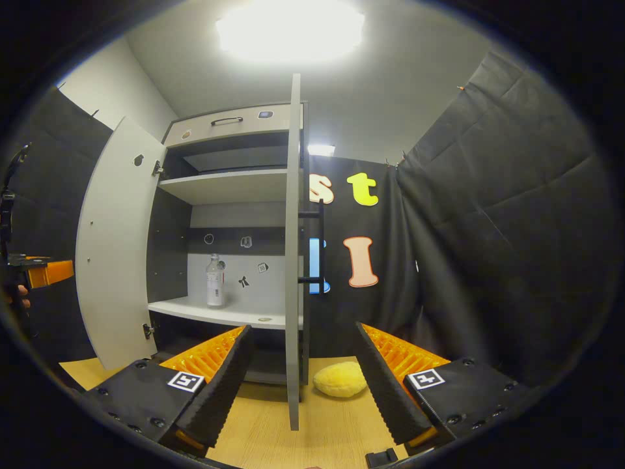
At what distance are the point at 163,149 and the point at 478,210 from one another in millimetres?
1193

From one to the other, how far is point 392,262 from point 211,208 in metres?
0.95

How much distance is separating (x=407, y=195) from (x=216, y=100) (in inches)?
91.07

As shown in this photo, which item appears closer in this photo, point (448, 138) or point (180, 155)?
point (180, 155)

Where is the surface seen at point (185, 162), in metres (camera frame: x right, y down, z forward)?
(-0.516, -0.340, 0.690)

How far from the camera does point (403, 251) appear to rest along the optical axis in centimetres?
109.2

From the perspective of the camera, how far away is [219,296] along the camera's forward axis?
58.9 cm

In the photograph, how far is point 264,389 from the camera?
505mm

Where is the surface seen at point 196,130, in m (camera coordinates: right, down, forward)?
(-0.397, -0.418, 0.561)

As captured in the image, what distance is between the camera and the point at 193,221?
2.605 feet

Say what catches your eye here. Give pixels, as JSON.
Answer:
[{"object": "wooden table", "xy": [268, 436]}]

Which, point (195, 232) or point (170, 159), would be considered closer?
point (170, 159)

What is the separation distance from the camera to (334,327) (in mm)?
949

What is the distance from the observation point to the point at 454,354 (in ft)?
2.00

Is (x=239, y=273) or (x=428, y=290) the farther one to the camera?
(x=428, y=290)

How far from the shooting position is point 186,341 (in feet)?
1.99

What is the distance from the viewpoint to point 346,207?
115.1cm

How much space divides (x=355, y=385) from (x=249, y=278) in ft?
1.94
